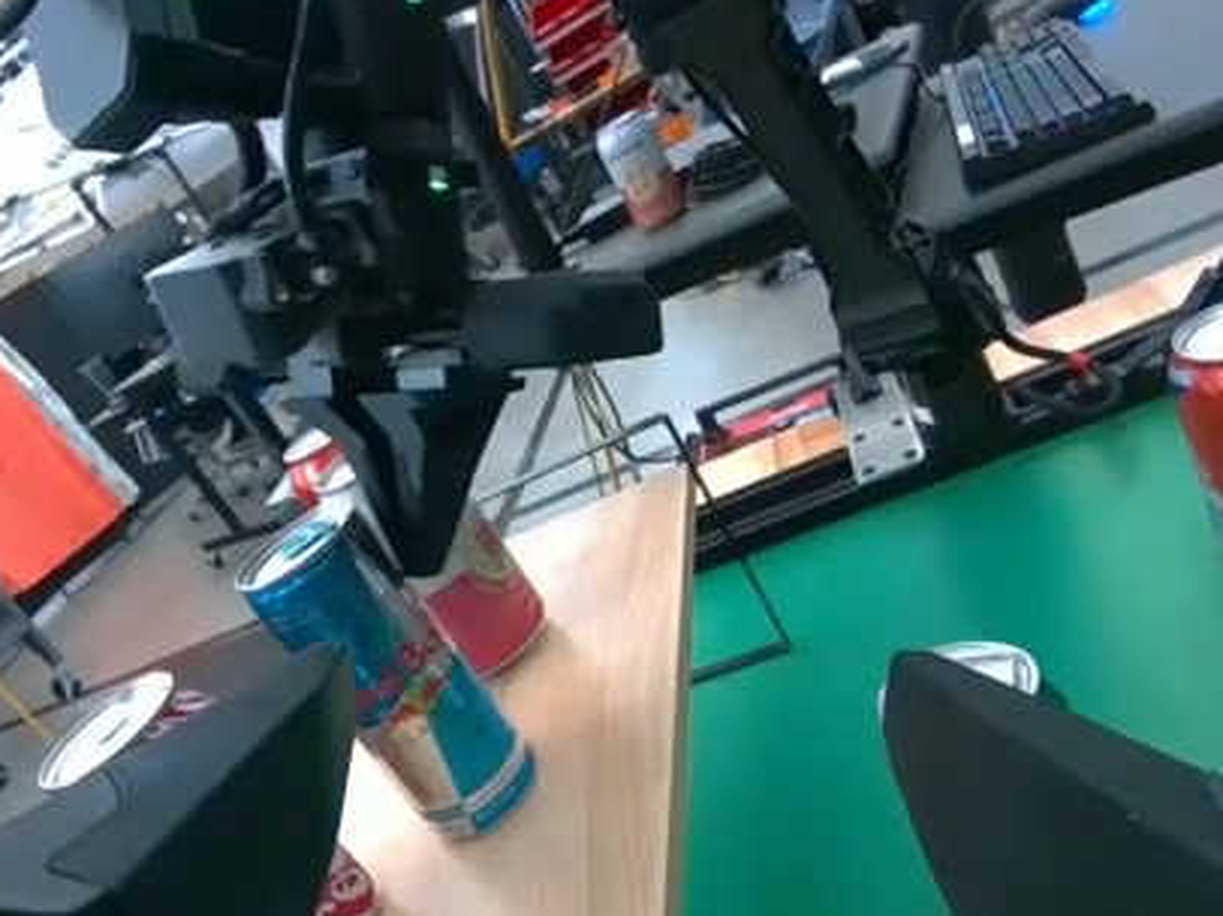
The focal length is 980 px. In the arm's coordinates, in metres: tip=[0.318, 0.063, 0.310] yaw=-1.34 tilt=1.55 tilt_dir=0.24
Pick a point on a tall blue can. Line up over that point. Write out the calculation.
Tall blue can: at (390, 676)
Where the gripper would land: below the picture
Offset right in the picture ~ -0.112 m
Offset up in the picture ~ 0.204 m
Picture right, in the arm's axes = (cos(yaw), sin(yaw)) = (cos(-1.34), sin(-1.34)) = (0.229, -0.973)
Picture up, in the arm's axes = (-sin(yaw), cos(yaw)) = (0.973, 0.229)
Move = offset right * picture right + offset up * picture up = -0.112 * (0.229, -0.973) + 0.204 * (0.973, 0.229) = (0.173, 0.156) m
Goal = tip + move = (0.318, 0.063) + (0.173, 0.156) = (0.491, 0.219) m
Distance to move = sqrt(0.173**2 + 0.156**2) = 0.233 m
Lined up before moving (within 0.02 m)? 0.233 >= 0.02, so no
